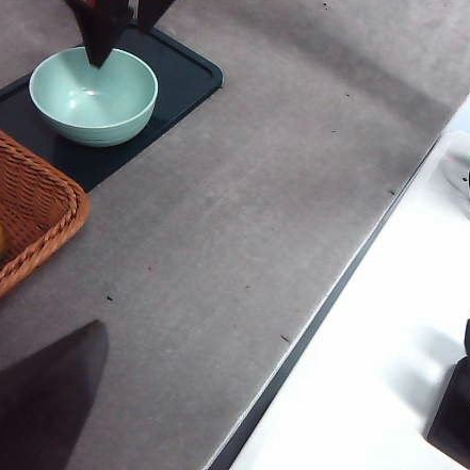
Give me the fingertip distance to the wicker basket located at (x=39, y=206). A rough figure will do. Say it as you would aloud. -> Thirty-eight centimetres
